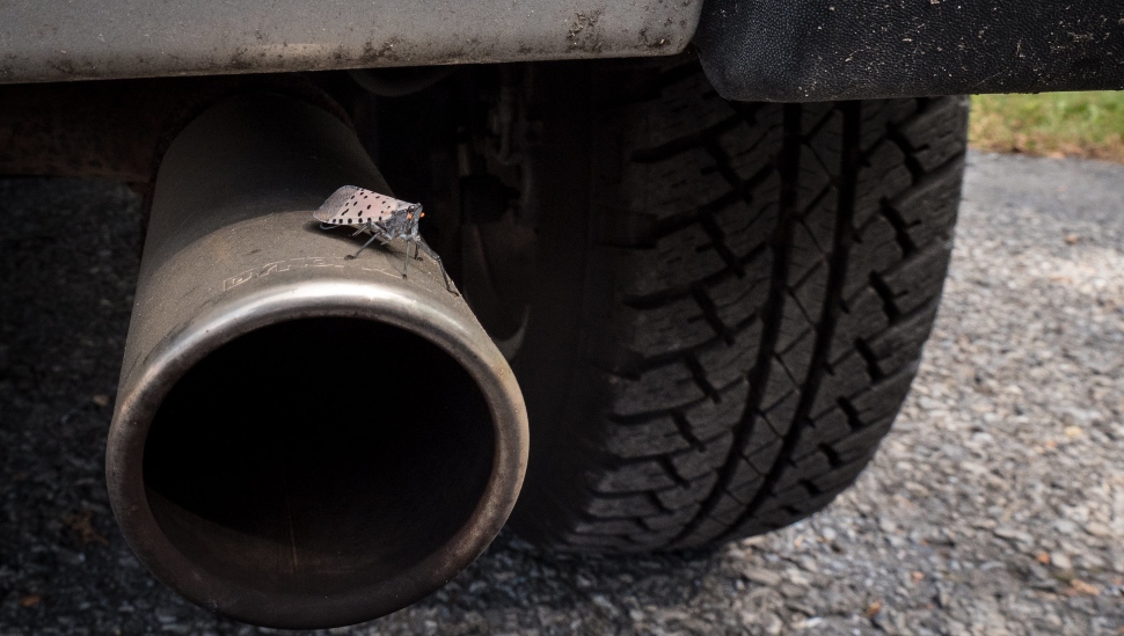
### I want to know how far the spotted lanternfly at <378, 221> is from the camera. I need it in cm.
35.3

